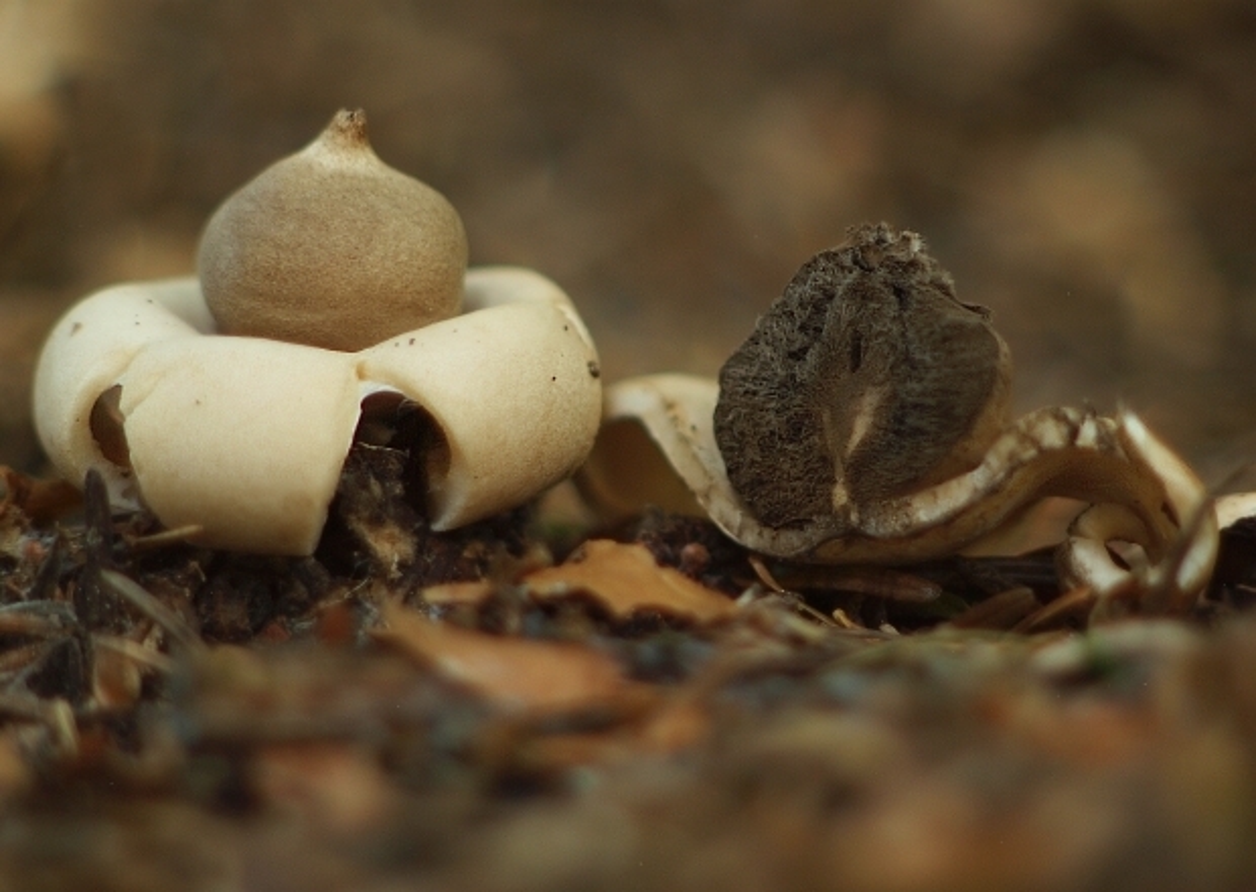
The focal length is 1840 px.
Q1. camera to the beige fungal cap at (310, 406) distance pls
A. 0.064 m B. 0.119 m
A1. B. 0.119 m

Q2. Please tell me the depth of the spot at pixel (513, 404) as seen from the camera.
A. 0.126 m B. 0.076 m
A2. A. 0.126 m

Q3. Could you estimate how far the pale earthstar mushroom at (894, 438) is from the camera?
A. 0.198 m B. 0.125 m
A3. B. 0.125 m

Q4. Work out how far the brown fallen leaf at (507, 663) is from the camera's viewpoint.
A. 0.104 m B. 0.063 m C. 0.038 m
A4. A. 0.104 m

